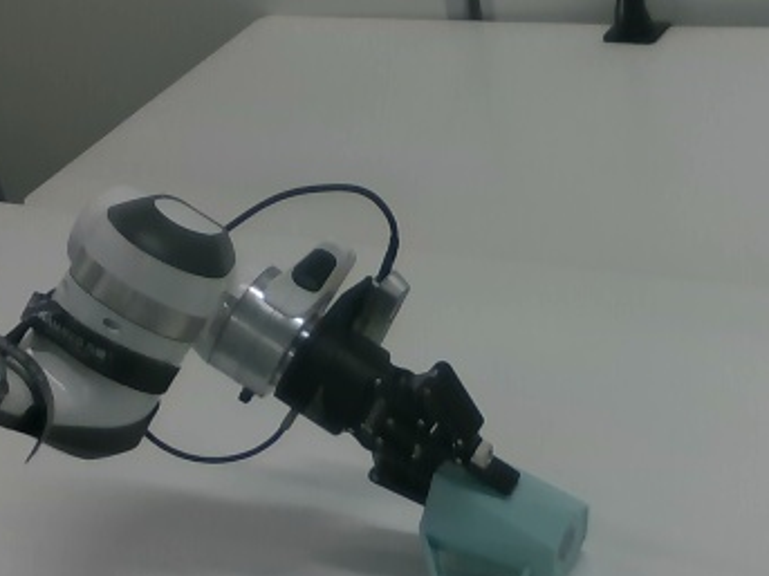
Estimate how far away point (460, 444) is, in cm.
96.4
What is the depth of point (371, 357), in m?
0.97
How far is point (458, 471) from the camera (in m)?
0.99
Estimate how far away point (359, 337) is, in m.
0.98
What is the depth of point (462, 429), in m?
0.96
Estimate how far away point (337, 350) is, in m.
0.96
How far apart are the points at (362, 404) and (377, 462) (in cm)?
6.5
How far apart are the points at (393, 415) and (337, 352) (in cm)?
6.0
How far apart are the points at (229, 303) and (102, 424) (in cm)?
12.8
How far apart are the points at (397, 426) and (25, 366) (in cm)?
25.9
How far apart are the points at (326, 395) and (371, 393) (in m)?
0.03
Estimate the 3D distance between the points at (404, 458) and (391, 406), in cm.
4.4
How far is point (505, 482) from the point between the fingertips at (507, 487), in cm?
1.3
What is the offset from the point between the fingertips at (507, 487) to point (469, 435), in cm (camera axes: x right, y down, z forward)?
-2.8, -3.9, -2.8
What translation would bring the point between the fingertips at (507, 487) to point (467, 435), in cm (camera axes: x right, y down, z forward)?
-3.0, -4.0, -3.0
